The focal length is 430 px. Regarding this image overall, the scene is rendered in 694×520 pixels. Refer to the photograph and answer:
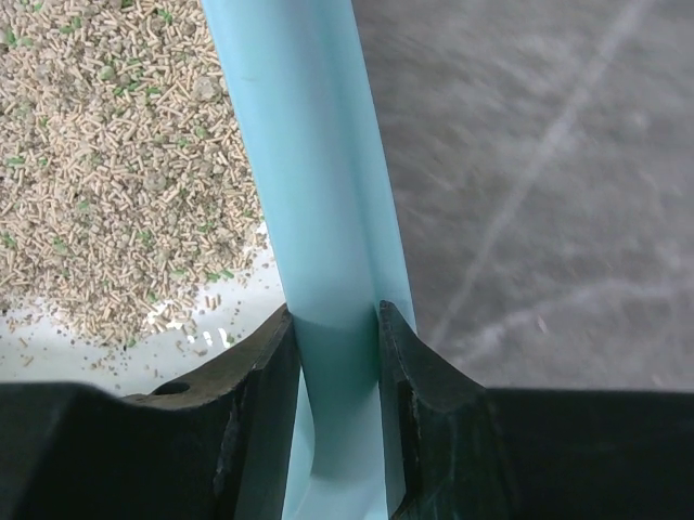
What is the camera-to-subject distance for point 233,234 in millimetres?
223

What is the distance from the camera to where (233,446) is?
0.201ft

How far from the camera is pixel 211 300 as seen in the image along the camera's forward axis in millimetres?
230

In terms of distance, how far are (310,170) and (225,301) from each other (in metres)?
0.136

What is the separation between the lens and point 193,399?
67 millimetres

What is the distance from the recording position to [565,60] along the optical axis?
209 mm

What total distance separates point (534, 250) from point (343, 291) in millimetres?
136

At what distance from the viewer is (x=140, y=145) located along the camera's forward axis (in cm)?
21.6

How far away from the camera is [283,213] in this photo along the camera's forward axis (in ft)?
0.384

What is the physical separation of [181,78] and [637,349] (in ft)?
0.934

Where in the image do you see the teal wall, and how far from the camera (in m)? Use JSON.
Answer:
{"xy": [315, 163], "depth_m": 0.117}

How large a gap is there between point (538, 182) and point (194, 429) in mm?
209

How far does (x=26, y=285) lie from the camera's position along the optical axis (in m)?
0.232

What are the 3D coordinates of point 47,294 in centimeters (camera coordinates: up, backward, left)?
(-2.0, -23.2, 16.9)

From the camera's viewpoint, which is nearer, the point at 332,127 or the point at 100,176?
the point at 332,127

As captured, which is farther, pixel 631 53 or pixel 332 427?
pixel 631 53

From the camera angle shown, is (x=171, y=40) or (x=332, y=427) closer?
(x=332, y=427)

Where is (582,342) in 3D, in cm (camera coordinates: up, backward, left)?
(-4.7, -23.3, -12.5)
